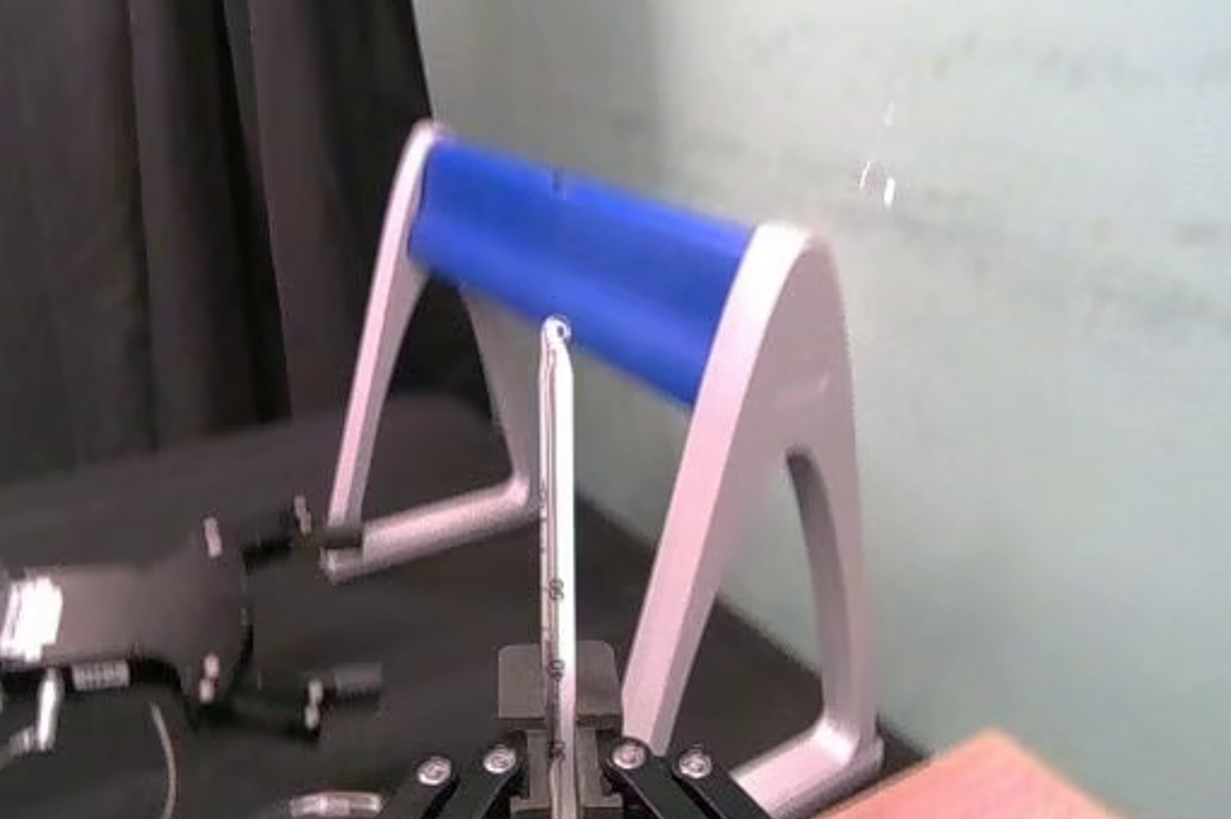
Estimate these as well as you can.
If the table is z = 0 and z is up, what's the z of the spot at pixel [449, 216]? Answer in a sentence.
Its height is 235 millimetres.
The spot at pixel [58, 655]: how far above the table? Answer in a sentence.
It's 114 millimetres up.
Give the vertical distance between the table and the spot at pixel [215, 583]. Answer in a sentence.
Its height is 120 millimetres.
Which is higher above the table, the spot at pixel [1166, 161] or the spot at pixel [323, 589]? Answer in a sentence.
It's the spot at pixel [1166, 161].
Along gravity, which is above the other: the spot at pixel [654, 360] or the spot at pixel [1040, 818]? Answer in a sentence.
The spot at pixel [654, 360] is higher.
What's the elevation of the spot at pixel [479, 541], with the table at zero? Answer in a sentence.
It's 0 millimetres up.
